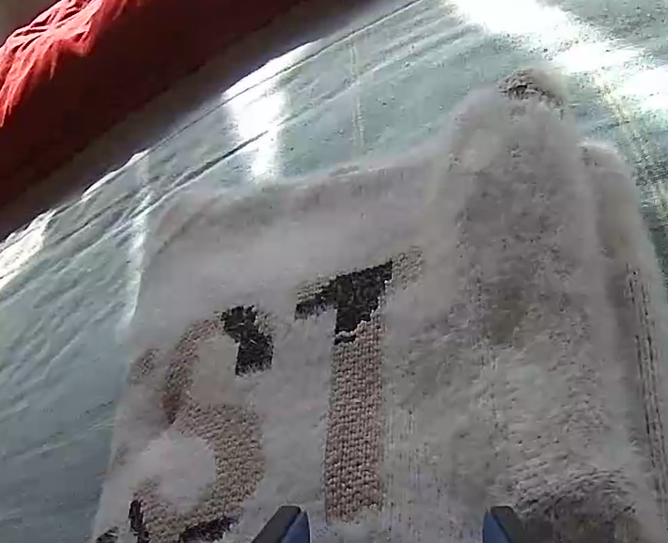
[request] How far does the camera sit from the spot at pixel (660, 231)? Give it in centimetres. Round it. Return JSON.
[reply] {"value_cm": 28}
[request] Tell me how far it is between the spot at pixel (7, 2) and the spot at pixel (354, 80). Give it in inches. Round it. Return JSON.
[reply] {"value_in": 98}
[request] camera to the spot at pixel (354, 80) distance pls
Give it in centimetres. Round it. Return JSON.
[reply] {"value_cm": 56}
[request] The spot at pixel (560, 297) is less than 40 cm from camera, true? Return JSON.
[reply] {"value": true}
